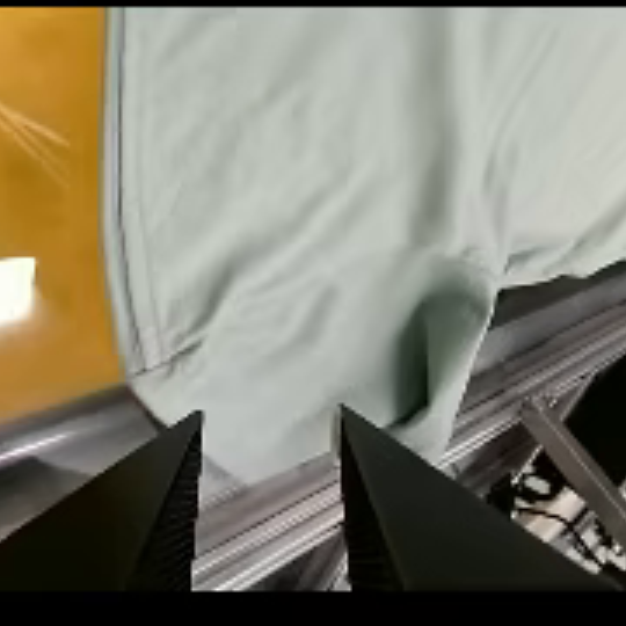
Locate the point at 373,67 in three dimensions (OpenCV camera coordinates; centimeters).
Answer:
(2.2, -8.8, 30.1)

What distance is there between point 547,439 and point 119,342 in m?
0.418

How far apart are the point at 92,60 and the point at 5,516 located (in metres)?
0.187

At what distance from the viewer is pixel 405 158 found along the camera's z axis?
354 millimetres

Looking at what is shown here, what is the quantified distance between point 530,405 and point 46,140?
0.494 m

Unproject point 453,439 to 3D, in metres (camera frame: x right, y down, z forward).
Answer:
(0.098, 0.089, 0.589)

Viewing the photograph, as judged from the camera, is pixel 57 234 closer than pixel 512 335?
Yes

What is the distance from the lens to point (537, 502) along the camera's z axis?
789 mm

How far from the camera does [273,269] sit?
334mm

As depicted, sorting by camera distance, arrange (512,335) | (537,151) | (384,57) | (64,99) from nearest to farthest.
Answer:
(64,99), (384,57), (537,151), (512,335)

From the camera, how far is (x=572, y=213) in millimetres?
538

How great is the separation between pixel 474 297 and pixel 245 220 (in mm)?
215

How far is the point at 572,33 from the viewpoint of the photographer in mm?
388

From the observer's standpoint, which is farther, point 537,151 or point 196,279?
point 537,151

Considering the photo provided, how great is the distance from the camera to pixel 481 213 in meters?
0.438

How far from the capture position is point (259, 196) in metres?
0.300

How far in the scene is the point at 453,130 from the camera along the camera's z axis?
368mm

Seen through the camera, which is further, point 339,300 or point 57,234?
point 339,300

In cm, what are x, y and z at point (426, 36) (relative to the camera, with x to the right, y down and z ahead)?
(4.2, -10.2, 31.1)

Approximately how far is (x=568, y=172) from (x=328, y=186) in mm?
216

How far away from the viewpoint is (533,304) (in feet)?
1.989

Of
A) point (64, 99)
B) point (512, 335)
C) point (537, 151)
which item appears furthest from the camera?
point (512, 335)

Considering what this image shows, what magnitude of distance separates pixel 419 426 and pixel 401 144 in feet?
0.729
